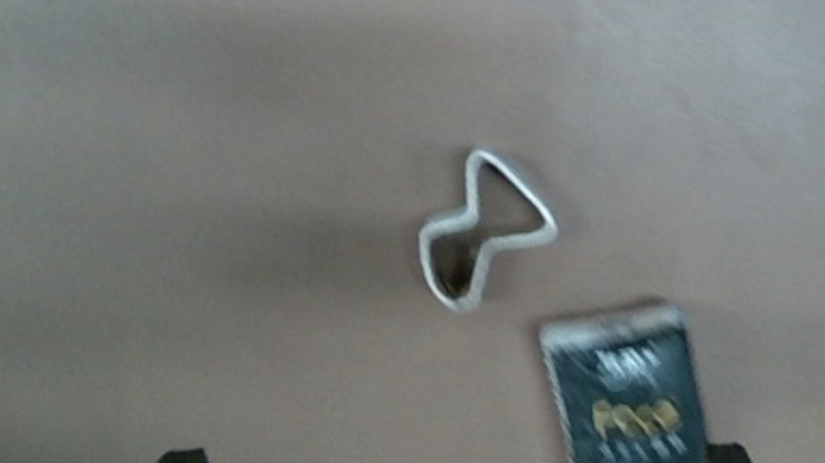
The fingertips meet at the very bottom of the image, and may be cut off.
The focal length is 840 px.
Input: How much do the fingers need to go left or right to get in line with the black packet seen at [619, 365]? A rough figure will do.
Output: 0.05 m to the right
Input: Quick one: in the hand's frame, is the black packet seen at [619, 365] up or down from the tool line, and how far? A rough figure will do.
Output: 0.03 m down
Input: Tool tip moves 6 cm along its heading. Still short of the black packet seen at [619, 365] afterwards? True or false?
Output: True
